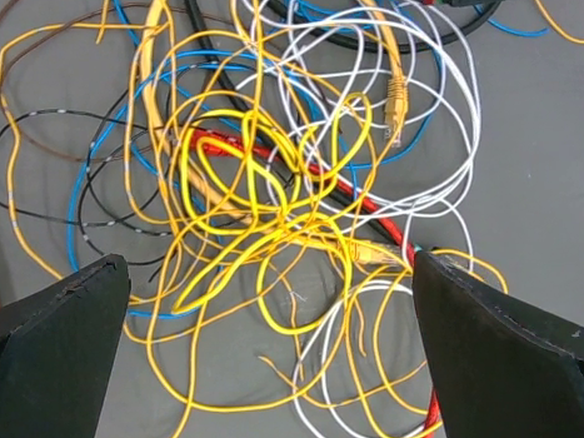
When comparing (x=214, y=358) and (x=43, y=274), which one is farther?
(x=214, y=358)

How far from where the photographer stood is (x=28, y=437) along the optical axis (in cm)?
8.7

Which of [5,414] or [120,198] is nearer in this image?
[5,414]

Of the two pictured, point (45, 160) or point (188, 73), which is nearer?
point (45, 160)

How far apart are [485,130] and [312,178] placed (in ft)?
0.52

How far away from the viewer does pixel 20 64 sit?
0.814 feet

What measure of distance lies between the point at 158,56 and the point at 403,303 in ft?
0.70

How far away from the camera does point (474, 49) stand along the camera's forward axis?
1.160 feet

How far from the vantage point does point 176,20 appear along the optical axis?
0.912 ft

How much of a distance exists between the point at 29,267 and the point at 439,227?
0.25 meters

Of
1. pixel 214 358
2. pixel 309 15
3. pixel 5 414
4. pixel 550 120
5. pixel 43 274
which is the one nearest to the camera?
pixel 5 414

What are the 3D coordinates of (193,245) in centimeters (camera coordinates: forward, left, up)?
(27.4, 5.6, -1.5)

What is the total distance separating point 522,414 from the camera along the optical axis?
8.7cm

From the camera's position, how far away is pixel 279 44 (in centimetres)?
29.9

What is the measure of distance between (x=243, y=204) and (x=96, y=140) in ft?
0.29

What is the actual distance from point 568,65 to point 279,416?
1.105ft

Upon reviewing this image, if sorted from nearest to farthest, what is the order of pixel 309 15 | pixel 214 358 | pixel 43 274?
pixel 43 274
pixel 214 358
pixel 309 15

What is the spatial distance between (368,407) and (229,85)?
0.21 metres

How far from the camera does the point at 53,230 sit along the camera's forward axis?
9.82 inches

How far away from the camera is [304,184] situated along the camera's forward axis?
0.29m

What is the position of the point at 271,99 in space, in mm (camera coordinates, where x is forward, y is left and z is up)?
(294, 12, 73)

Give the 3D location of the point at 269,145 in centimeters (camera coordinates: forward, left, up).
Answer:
(28.6, 1.4, 4.3)

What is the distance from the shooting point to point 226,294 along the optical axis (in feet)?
0.92
